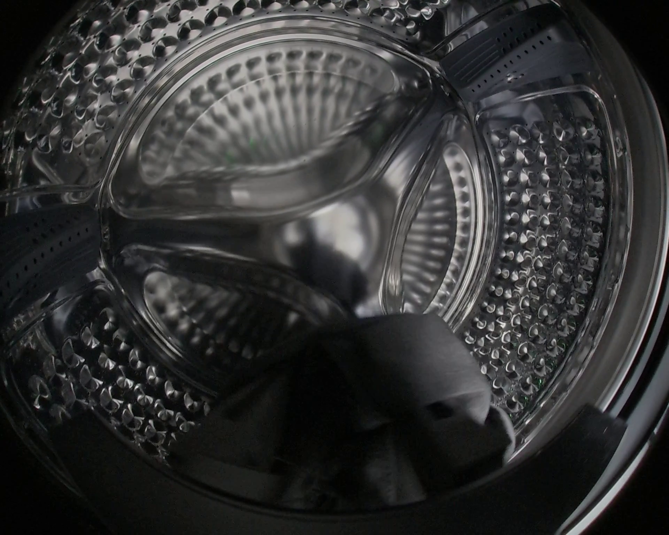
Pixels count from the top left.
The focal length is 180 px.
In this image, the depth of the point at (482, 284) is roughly 23.5 cm.
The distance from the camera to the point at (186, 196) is 12.4 cm.
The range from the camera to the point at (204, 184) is 12.5 cm.
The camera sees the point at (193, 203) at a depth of 12.6 cm.
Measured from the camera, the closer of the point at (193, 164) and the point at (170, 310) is the point at (193, 164).
